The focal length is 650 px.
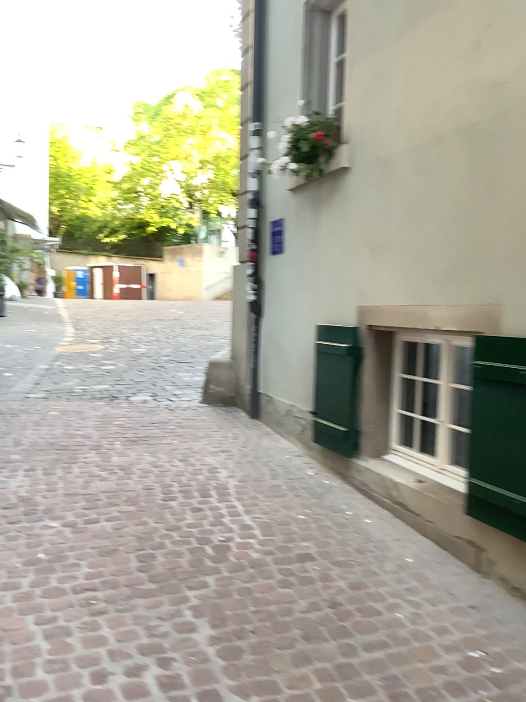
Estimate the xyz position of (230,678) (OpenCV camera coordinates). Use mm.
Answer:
(-107, 1082, 2148)

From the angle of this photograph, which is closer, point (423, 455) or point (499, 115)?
point (499, 115)

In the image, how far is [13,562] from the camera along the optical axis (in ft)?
9.61

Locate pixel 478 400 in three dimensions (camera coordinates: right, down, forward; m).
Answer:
(0.96, 0.22, 2.92)

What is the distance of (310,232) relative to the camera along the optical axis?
4.97 metres

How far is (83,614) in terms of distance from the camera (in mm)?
2505

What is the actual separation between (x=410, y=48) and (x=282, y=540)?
274cm

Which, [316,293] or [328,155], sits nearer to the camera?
[328,155]

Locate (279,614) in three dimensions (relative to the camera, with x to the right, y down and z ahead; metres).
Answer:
(0.07, 1.04, 2.57)

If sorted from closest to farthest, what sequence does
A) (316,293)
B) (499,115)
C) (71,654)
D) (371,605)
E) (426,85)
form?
(71,654) < (371,605) < (499,115) < (426,85) < (316,293)

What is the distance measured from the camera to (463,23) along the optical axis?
3191 millimetres

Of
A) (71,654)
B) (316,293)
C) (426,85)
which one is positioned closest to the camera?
(71,654)

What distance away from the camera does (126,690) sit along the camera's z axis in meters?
2.06

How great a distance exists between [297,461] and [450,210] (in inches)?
84.5

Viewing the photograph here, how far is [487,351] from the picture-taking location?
9.49 ft

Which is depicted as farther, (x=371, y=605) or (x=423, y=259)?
(x=423, y=259)

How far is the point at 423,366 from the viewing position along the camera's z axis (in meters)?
4.08

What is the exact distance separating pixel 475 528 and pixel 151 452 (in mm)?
2428

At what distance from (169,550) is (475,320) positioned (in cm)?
183

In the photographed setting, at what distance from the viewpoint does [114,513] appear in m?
3.54

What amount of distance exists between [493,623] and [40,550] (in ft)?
6.62

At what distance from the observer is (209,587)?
9.08ft

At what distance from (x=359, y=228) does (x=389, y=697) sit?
2862 mm
